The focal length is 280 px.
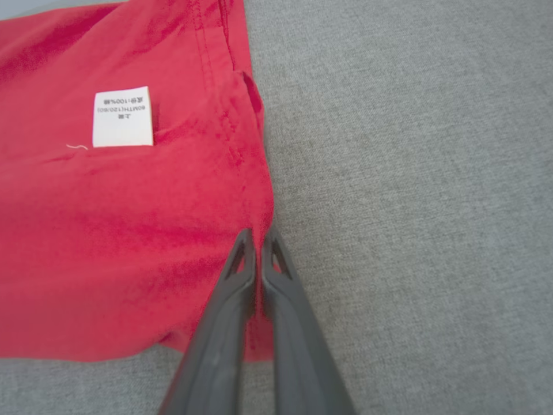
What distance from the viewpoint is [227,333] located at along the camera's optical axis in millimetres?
63

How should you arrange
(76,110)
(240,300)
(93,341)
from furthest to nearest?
(76,110), (93,341), (240,300)

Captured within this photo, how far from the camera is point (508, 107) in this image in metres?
0.133

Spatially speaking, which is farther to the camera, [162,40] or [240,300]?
[162,40]

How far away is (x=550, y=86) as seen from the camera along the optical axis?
13.6 cm

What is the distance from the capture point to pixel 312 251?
115 mm

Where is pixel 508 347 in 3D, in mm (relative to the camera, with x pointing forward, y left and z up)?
(100, -83, -50)

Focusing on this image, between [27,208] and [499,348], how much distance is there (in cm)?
19.7

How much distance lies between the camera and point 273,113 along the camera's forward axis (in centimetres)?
14.1

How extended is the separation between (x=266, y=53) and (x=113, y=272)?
13.8 centimetres

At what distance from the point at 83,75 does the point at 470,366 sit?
0.782 feet

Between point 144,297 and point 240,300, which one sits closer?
point 240,300

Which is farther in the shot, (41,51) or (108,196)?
(41,51)

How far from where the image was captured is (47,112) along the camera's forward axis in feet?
0.504

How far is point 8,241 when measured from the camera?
120 mm

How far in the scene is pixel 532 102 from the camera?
0.436 ft

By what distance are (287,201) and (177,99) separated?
0.084 meters

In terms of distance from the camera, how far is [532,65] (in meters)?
0.142

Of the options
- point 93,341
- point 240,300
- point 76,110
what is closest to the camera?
point 240,300

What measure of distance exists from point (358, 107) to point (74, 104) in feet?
0.510

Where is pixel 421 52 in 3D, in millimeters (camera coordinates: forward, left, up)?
(150, -77, 83)

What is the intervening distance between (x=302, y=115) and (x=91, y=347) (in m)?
0.136

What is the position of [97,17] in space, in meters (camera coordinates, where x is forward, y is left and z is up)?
(0.176, 0.118, 0.126)
